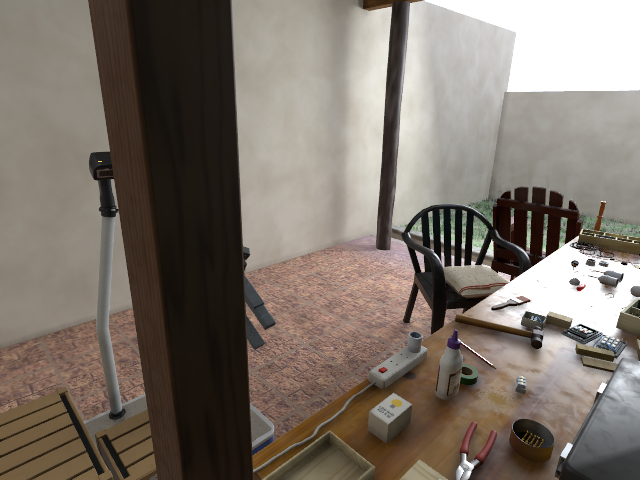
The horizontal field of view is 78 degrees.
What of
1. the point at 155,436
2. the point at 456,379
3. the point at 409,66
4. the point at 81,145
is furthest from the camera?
the point at 409,66

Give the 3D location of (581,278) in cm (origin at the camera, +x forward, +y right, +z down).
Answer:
(165.5, 108.5, 16.0)

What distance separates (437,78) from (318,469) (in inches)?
198.12

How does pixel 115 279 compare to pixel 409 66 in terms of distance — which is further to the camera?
pixel 409 66

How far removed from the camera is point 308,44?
11.327 ft

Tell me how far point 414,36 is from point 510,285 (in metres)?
3.75

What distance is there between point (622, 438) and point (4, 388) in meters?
2.62

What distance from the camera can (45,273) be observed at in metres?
2.49

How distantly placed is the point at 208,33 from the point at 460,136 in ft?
19.12

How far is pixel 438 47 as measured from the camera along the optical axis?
4.78 meters

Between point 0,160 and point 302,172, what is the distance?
7.351ft

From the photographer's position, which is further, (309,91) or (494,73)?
(494,73)

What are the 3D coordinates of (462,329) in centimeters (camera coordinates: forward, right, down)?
(125.4, 44.8, 28.1)

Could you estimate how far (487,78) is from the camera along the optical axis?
5.79 m

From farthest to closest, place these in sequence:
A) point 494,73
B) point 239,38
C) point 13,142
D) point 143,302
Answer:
point 494,73 > point 239,38 > point 13,142 > point 143,302

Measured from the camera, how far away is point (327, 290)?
3.27 m

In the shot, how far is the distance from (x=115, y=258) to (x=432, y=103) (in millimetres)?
4023

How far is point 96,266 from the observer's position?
2.69 metres

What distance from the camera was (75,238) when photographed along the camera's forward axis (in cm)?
255.8

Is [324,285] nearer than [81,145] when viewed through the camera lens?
No

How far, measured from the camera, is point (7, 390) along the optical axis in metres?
2.07

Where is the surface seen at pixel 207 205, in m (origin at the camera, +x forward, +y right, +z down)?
(0.411, -0.116, -0.036)

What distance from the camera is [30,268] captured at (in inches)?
95.55
